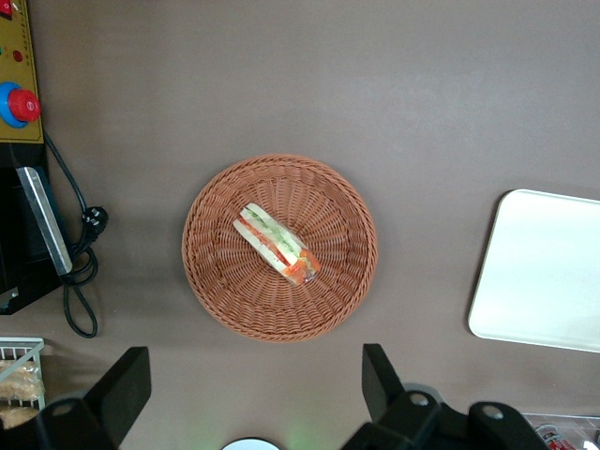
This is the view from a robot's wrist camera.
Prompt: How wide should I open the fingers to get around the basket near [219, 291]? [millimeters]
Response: ~292 mm

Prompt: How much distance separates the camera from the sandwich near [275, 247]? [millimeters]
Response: ~494 mm

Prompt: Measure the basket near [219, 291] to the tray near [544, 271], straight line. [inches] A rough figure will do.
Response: ~22 in

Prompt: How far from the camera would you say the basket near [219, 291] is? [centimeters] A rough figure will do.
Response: ~58 cm

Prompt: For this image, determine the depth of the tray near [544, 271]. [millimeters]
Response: ~622 mm

